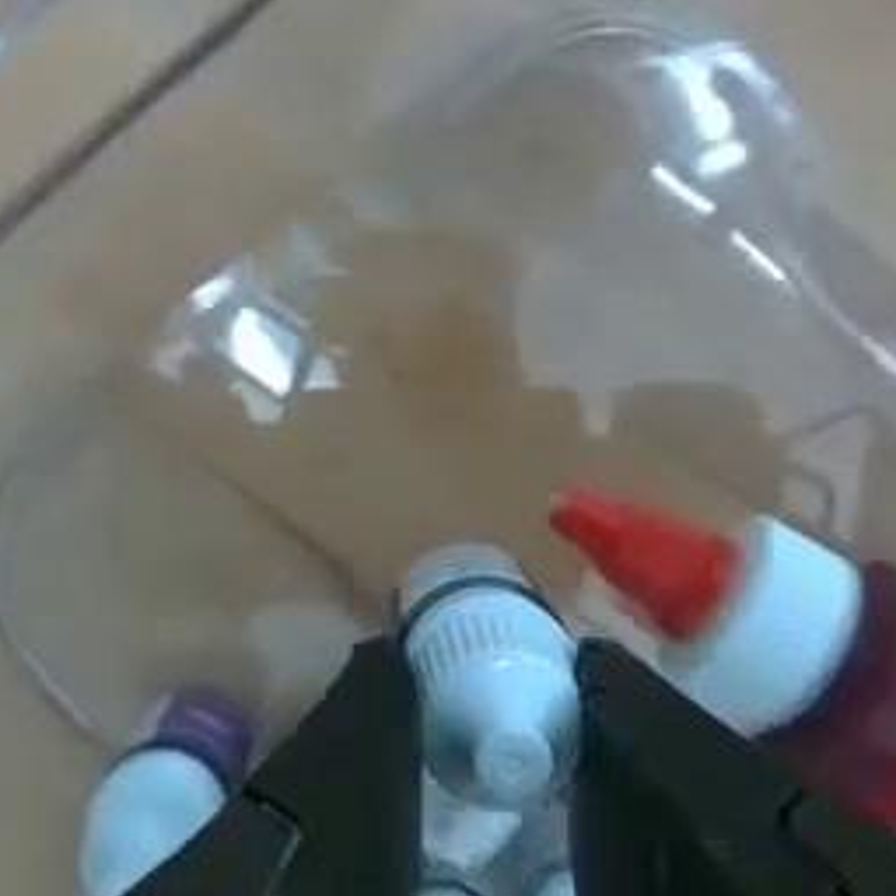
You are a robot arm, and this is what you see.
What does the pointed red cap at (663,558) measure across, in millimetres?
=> Roughly 12 millimetres.
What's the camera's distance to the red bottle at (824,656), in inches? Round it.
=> 6 inches.
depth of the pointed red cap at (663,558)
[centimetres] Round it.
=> Roughly 16 centimetres.
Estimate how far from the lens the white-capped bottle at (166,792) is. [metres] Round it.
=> I'd say 0.15 metres.
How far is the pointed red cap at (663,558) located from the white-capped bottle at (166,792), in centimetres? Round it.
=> They're about 7 centimetres apart.
